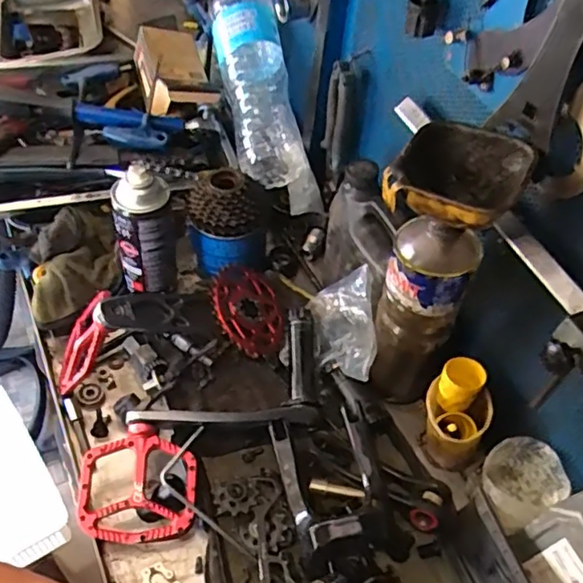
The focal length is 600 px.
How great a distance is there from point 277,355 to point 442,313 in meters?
0.24

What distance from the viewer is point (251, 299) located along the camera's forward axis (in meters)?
0.74

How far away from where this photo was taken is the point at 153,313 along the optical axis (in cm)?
66.7

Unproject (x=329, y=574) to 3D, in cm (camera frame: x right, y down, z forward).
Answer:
(3.7, 27.3, 55.7)

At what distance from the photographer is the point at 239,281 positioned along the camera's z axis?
762 millimetres

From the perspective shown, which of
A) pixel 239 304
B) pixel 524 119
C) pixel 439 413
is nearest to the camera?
pixel 524 119

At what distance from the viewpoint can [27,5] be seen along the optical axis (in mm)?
1224

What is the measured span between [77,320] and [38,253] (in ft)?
0.35

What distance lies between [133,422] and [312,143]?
0.46 meters

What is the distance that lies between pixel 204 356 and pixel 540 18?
1.480ft

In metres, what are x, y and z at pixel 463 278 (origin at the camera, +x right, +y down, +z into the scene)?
(0.147, -0.009, 0.535)

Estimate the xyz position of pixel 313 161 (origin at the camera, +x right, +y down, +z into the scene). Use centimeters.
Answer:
(2.9, -17.5, 86.0)

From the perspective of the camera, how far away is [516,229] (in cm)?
53.4

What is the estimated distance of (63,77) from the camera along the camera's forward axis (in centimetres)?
92.3

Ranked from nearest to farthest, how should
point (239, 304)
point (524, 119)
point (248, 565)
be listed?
point (524, 119), point (248, 565), point (239, 304)

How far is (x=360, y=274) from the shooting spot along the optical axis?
0.66m

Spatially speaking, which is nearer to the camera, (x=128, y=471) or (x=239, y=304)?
(x=128, y=471)

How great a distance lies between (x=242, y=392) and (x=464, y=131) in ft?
1.20

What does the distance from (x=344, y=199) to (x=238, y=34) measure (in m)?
0.32

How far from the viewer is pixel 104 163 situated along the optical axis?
79.3 cm

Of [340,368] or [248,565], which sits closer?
[248,565]

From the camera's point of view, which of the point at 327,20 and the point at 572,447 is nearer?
the point at 572,447

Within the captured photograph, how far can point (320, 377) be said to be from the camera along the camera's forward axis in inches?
27.29
